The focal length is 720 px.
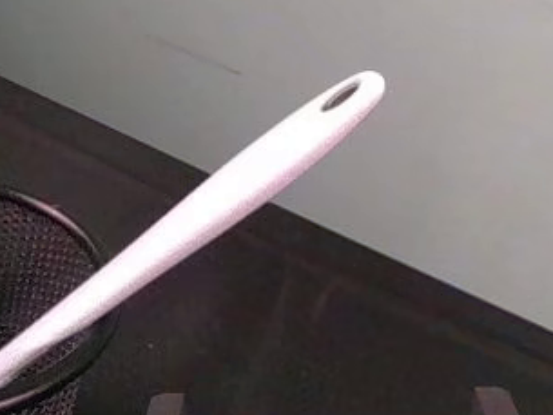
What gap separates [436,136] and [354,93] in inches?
22.64

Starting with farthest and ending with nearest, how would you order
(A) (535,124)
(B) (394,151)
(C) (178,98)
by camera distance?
(C) (178,98)
(B) (394,151)
(A) (535,124)

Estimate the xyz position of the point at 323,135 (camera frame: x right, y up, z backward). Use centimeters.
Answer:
(1.1, 1.7, -16.5)

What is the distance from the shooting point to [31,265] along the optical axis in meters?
0.22

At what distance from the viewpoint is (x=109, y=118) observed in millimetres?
837

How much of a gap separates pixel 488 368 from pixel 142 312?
18.5 centimetres

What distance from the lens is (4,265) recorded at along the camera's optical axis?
223 millimetres

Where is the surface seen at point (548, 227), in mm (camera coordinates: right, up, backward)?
(278, -20, -732)

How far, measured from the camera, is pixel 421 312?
406 mm

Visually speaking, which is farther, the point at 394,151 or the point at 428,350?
the point at 394,151

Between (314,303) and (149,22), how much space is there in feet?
1.58

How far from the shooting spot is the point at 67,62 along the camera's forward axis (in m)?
0.82

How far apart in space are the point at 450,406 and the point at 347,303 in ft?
0.24

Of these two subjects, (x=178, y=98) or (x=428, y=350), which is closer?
(x=428, y=350)

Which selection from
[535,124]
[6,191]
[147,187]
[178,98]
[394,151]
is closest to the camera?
[6,191]

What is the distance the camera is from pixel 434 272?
2.601 ft

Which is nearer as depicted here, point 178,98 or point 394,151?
point 394,151

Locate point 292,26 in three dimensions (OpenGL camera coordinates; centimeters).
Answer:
(1.7, 18.6, -71.9)

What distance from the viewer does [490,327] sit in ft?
1.35

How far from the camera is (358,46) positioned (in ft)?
2.32

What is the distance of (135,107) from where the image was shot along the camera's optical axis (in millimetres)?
819

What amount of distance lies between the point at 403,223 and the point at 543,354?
0.38 metres

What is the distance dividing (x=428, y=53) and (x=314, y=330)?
1.330 ft
